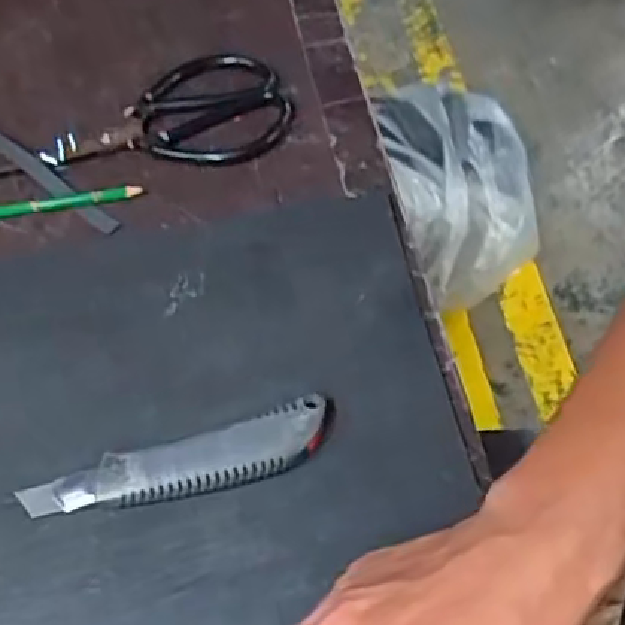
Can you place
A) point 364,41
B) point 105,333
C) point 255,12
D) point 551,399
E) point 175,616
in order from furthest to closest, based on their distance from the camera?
point 364,41 > point 551,399 > point 255,12 > point 105,333 > point 175,616

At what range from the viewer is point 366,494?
43.8cm

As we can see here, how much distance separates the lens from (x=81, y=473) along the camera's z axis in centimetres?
44.4

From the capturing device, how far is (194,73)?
2.100 ft

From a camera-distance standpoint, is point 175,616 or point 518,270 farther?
point 518,270

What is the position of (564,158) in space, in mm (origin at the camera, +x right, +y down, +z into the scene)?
(494, -301, 1691)

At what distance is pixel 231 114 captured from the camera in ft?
2.009

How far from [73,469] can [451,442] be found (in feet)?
0.678

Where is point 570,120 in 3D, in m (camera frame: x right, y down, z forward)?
(0.517, -0.386, 1.734)

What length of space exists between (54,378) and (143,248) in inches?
4.21

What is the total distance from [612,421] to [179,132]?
37.1 centimetres

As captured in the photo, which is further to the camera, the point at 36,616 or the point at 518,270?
the point at 518,270

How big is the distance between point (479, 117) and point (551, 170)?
297 millimetres

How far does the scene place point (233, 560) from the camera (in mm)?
416

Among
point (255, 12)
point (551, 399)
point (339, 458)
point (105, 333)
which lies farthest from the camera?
point (551, 399)

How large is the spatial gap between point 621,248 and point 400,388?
1.200 metres

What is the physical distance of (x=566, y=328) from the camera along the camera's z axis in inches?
56.63

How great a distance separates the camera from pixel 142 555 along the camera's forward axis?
0.421 m

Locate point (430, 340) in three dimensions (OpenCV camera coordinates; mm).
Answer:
(69, 17, 500)

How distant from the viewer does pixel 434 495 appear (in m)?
0.436

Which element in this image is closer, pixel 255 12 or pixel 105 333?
pixel 105 333

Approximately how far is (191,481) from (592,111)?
1547 millimetres

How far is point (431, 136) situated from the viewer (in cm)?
149.8
